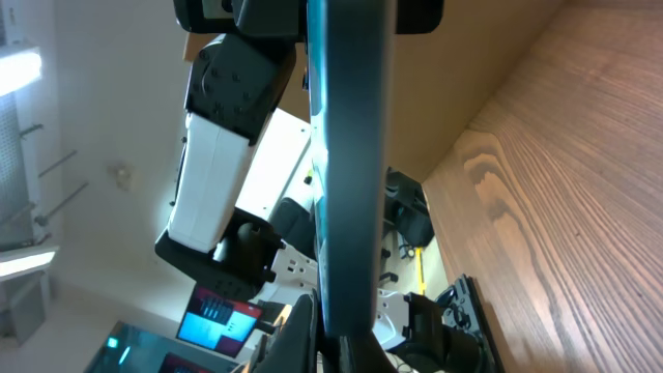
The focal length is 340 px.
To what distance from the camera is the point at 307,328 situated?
71 millimetres

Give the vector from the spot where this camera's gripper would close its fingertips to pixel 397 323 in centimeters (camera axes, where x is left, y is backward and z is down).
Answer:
(-8.8, -33.1, 14.1)

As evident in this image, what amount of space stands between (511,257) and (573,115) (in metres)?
0.256

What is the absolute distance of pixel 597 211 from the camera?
0.440 metres

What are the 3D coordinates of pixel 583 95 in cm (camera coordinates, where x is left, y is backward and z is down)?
(-42.0, -54.6, -14.7)

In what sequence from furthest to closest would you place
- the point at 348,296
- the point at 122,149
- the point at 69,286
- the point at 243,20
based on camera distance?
the point at 69,286 → the point at 122,149 → the point at 243,20 → the point at 348,296

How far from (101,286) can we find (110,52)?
9.334 ft

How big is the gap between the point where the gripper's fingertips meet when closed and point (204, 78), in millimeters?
177

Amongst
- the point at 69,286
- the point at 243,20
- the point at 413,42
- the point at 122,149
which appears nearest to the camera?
the point at 243,20

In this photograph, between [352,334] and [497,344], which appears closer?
[352,334]

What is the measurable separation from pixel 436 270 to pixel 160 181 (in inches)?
107.36

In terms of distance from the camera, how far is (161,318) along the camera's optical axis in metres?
4.275

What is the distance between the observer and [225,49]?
0.202 metres

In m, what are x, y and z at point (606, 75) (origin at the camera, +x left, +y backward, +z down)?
(-0.435, -0.521, -0.173)

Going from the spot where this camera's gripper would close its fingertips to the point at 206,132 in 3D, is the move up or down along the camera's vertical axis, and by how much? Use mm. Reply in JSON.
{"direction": "up", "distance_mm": 74}

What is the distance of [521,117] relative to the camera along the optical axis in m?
0.677

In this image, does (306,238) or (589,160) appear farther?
(306,238)

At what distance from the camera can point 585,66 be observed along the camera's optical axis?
56.8 cm

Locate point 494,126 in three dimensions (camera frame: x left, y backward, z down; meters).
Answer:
(-0.377, -0.758, -0.133)

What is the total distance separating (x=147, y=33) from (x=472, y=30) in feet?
9.114

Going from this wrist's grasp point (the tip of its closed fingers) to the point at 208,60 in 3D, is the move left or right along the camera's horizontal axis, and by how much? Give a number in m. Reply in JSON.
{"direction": "left", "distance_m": 0.075}

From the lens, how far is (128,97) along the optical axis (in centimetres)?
296.5

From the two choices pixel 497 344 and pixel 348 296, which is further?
pixel 497 344

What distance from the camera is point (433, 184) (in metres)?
0.919

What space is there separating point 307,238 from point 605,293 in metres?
2.477

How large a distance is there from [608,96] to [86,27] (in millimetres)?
3409

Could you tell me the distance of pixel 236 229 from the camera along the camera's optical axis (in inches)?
15.52
